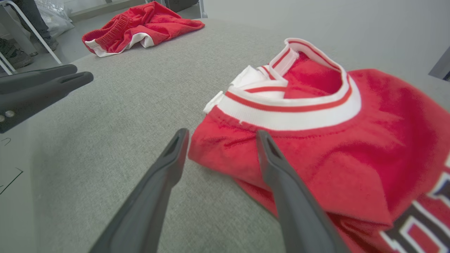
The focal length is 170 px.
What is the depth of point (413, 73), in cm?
22.7
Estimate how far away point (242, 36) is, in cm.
35.2
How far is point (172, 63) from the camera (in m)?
0.28
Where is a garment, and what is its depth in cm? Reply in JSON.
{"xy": [149, 22], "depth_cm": 37.3}
